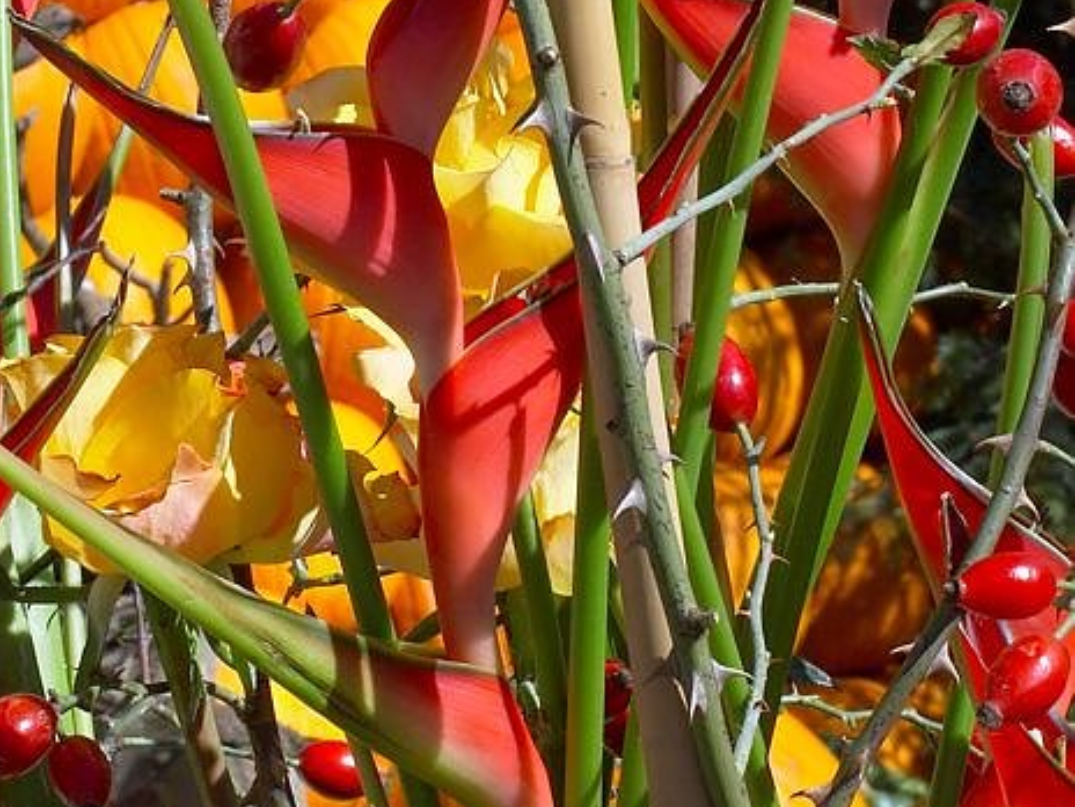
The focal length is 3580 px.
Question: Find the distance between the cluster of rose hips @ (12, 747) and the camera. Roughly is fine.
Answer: 84 centimeters

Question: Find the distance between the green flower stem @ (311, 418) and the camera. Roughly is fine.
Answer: 83 centimeters

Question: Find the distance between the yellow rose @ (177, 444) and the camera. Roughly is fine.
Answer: 91 centimeters

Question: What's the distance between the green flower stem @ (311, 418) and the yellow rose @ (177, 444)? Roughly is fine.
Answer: 9 centimeters

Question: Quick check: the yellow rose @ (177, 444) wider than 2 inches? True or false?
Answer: true

